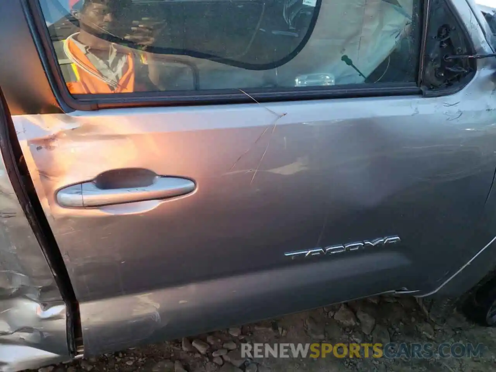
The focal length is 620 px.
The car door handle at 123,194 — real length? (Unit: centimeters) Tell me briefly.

22 centimeters, roughly.

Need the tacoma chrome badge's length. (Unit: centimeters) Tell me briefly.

Somewhere around 22 centimeters.

